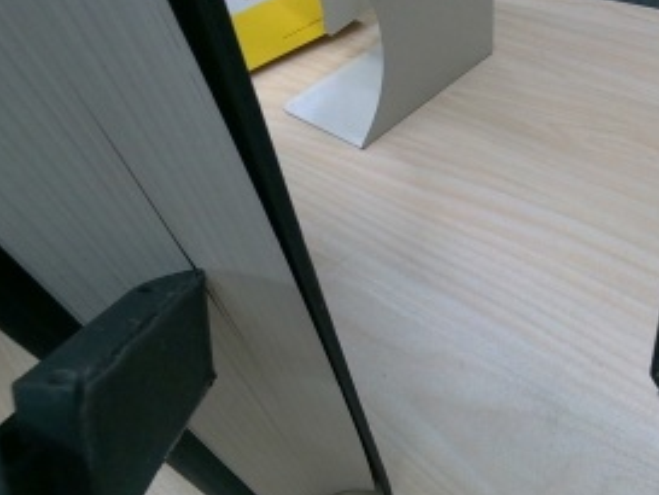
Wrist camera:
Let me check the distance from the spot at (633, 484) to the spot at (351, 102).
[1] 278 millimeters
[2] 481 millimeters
[1] 278 millimeters
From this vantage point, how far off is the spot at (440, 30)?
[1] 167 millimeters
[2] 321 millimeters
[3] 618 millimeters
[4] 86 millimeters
[2] 321 millimeters
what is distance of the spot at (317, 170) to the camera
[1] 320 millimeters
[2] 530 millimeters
[1] 320 millimeters
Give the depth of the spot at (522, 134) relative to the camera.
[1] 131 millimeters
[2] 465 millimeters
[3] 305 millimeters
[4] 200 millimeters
[3] 305 millimeters
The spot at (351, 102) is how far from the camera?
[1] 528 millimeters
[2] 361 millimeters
[2] 361 millimeters
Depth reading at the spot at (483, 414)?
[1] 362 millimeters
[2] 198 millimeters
[2] 198 millimeters
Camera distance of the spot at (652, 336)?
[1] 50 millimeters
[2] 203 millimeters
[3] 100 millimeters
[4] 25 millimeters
[2] 203 millimeters
